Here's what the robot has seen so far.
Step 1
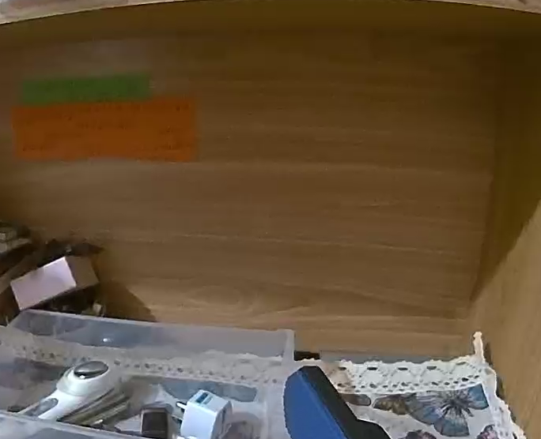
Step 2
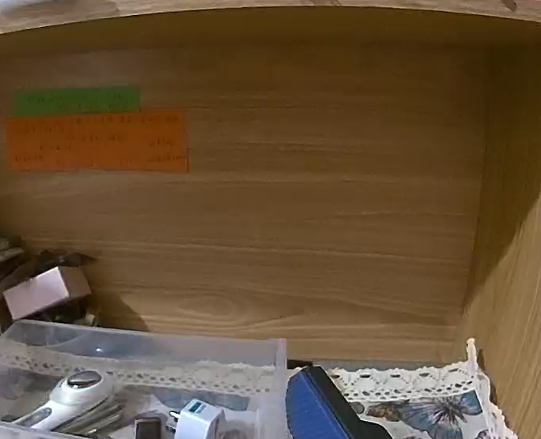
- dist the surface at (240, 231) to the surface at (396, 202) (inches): 7
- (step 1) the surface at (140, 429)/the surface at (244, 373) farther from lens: surface at (244, 373)
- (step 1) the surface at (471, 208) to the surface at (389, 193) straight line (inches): 4
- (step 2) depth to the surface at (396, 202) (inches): 20
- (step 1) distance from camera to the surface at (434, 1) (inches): 10
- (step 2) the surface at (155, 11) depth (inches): 10
